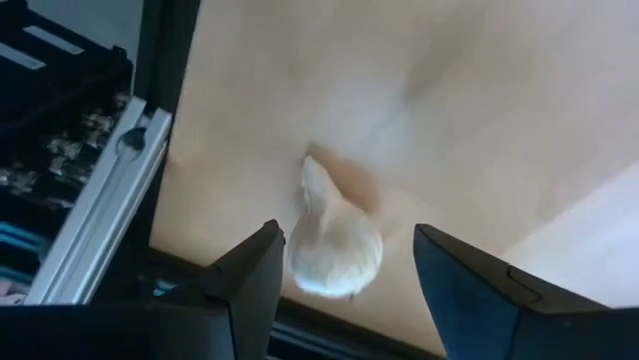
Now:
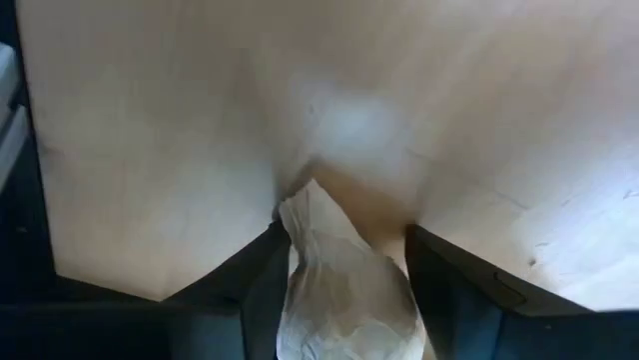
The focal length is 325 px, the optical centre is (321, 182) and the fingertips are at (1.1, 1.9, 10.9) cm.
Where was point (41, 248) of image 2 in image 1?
[144, 228]
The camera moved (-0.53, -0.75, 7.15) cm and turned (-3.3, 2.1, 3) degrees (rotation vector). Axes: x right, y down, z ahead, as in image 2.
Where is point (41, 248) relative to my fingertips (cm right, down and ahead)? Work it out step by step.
In image 1: (144, 228)
Lens distortion: small
Without the rotation = (144, 228) rotated by (3.3, -2.1, -3) degrees = (132, 219)
Shift in x = 132 - 41 = 91 px
Pixels from centre = 132 - 321 = -189 px
Depth = (focal length * move right - pixels from centre * move ahead) / shift = (325 * (-0.53) - (-189) * 7.15) / 91 = (-172.25 - (-1351.35)) / 91 = 1179.1 / 91 = 13.0 cm
Right of the camera: about -11.4 cm
Down from the camera: about 2.7 cm
Offset = (right, down, depth) - fingertips = (-11.4, 2.7, 13.0) - (1.1, 1.9, 10.9) = (-12.5, 0.8, 2.1) cm
Between the fingers? no
